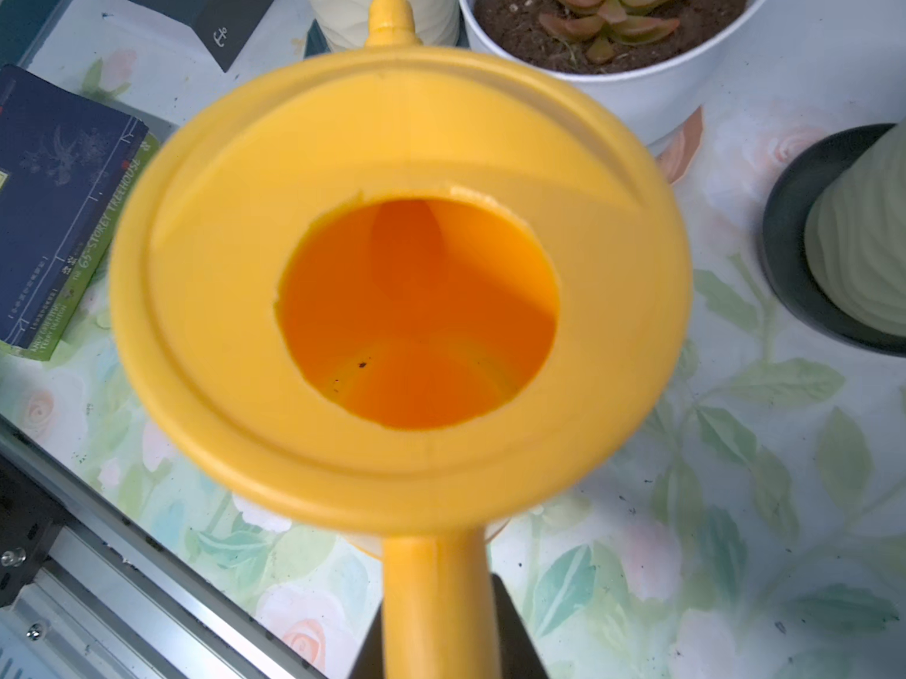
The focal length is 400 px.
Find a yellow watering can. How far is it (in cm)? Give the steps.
Location: (365, 182)
Edges: (126, 210), (604, 459)
Size in the image = sqrt((604 - 126)^2 + (459 - 210)^2) = 539 px
True size: about 7.9 cm
Depth = focal length * true size / size in the image = 400 * 7.9 / 539 = 5.9 cm
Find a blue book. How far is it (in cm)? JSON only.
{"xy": [20, 194], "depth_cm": 30.9}
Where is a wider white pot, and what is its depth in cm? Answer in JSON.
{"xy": [654, 96], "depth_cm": 15.8}
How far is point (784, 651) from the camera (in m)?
0.201
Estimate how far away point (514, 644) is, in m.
0.073
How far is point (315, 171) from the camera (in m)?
0.064
